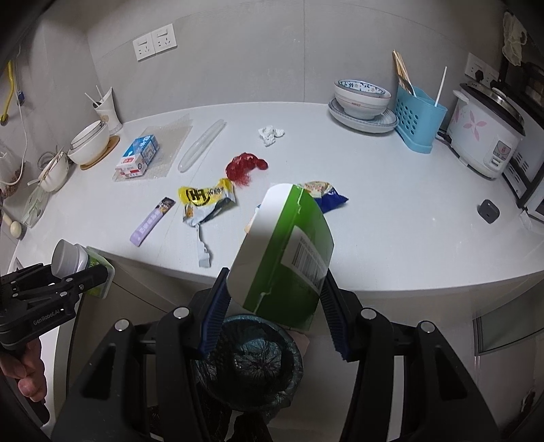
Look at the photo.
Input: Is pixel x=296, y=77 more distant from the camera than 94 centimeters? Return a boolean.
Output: false
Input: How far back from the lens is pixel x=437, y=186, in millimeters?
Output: Roughly 340 millimeters from the viewpoint.
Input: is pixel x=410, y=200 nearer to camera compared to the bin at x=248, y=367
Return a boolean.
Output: true
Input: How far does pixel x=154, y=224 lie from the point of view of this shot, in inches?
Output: About 12.0 inches from the camera.
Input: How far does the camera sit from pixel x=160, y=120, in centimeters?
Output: Looks like 56.9 centimeters.
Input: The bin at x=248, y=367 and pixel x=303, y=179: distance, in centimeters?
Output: My estimate is 64.8 centimeters.
